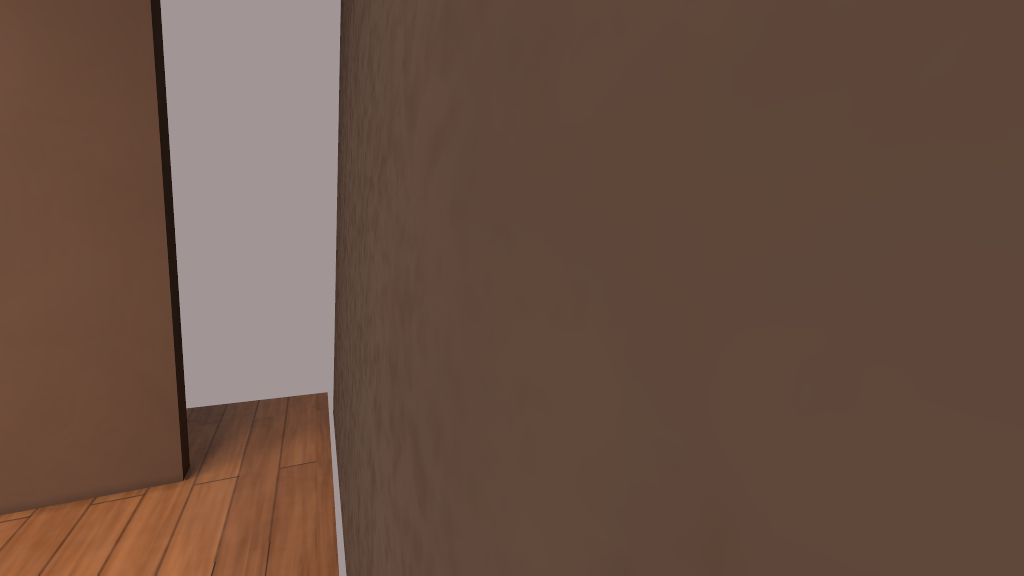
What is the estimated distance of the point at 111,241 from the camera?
119.1 centimetres

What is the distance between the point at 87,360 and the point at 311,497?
2.895 feet

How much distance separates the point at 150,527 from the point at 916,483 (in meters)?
1.894

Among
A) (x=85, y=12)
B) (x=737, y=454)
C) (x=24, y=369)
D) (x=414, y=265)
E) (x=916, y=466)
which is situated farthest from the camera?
(x=24, y=369)

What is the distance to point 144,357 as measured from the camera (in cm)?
129.3

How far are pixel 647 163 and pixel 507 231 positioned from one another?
97 millimetres

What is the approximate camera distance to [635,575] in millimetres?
121

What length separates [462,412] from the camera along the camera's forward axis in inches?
10.30

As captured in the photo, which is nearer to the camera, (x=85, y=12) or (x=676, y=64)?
(x=676, y=64)

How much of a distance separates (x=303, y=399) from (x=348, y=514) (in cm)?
122.7

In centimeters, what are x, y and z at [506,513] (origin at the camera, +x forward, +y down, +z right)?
(20.1, 12.4, -0.3)

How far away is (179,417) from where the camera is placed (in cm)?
138.4

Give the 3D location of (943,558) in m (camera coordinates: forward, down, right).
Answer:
(0.062, 0.046, 0.073)

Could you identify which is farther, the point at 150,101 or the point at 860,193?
the point at 150,101

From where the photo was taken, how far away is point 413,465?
38.8 cm

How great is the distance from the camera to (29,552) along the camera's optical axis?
43.50 inches

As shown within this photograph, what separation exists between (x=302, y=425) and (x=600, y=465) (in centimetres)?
213.7

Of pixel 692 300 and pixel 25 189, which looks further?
pixel 25 189

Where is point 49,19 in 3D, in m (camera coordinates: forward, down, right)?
(1.035, -0.760, -1.308)

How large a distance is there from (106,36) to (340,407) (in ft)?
4.528

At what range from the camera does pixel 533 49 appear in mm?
180

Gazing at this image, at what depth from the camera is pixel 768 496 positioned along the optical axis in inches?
3.37

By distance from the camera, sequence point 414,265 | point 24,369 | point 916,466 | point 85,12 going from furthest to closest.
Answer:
point 24,369 → point 85,12 → point 414,265 → point 916,466
